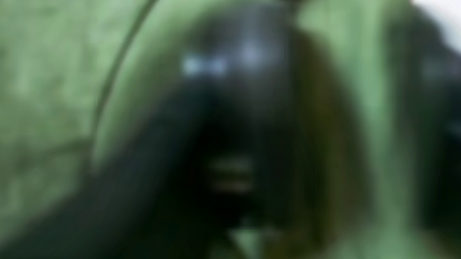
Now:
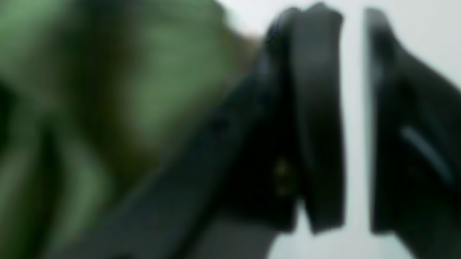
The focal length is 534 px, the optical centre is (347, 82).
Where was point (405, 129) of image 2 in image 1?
on the gripper
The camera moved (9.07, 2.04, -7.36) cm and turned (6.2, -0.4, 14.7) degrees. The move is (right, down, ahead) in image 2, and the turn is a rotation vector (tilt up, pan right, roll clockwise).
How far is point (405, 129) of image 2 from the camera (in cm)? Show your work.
Match in image 1: it moves with the camera, so can't triangulate
Estimated depth ≈ 8.8 cm
